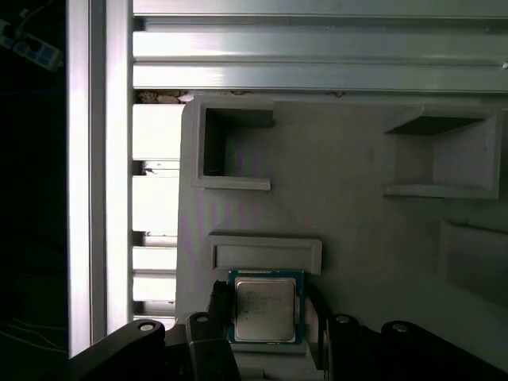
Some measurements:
- Quick check: width of the pale silver square cpu at pixel x=265, y=299?
- ~1.1 inches
